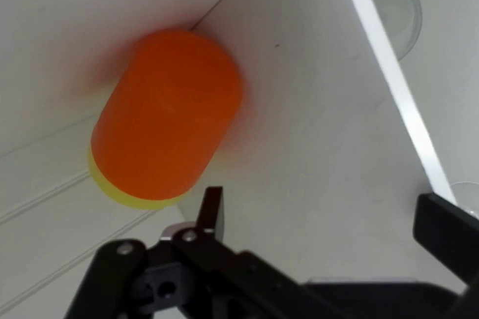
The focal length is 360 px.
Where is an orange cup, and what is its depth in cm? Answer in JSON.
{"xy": [168, 113], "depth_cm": 17.4}
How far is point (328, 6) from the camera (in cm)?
14.5
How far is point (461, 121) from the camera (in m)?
0.389
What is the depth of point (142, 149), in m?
0.182
